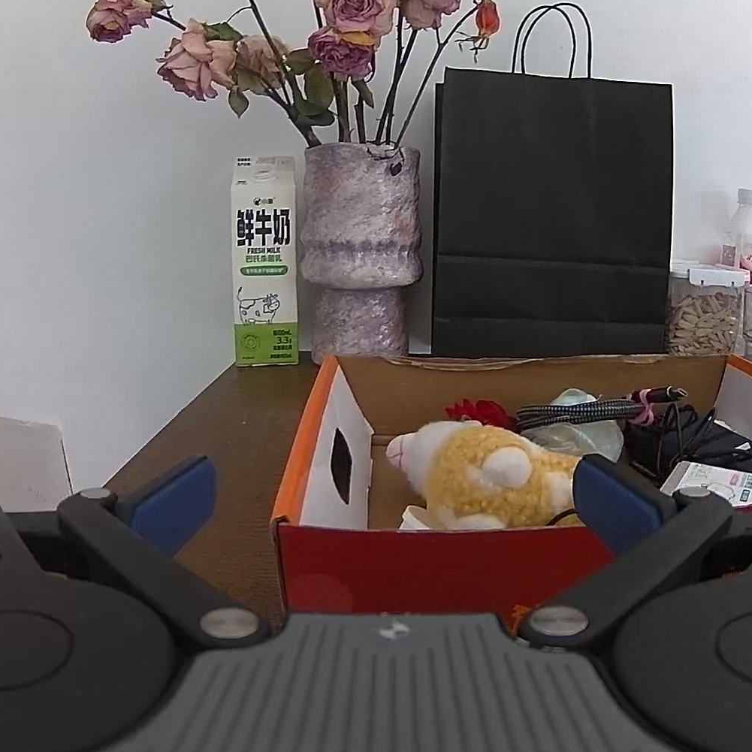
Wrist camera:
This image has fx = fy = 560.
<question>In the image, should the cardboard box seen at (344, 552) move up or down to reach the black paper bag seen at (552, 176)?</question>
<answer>up</answer>
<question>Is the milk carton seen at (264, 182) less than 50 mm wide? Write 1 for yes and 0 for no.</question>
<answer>0</answer>
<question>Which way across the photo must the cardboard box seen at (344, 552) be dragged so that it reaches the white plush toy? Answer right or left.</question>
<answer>right</answer>
